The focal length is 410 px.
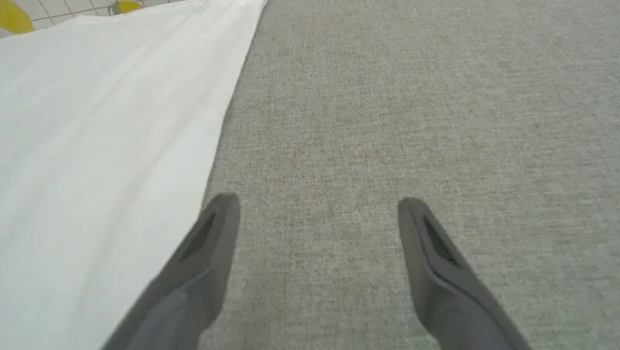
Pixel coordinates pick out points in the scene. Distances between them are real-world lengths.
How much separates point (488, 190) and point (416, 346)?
55mm

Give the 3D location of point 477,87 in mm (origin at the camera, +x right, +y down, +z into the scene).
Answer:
(67, -35, 165)

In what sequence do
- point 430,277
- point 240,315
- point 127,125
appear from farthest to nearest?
point 127,125
point 240,315
point 430,277

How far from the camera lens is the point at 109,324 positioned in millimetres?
117

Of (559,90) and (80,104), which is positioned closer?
(559,90)

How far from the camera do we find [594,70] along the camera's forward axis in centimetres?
16.2

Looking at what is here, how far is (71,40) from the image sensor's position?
0.277m

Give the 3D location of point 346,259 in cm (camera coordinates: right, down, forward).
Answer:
(1.1, 2.5, 12.1)

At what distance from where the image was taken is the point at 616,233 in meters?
0.114

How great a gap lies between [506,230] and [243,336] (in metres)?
0.080

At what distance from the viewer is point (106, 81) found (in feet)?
0.719

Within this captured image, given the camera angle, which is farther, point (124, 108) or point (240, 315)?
point (124, 108)

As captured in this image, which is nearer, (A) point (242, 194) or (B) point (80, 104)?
(A) point (242, 194)

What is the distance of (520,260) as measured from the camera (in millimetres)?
113

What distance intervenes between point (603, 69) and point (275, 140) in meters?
0.133

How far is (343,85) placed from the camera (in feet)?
0.589

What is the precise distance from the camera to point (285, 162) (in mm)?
151

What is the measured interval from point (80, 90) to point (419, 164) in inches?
7.10

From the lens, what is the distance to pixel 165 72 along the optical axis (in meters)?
0.213

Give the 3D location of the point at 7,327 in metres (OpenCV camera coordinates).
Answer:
(-0.092, 0.047, 0.122)

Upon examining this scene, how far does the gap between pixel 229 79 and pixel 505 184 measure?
0.130 metres

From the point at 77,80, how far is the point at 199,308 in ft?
0.644

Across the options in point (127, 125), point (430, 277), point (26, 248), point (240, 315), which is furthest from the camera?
point (127, 125)
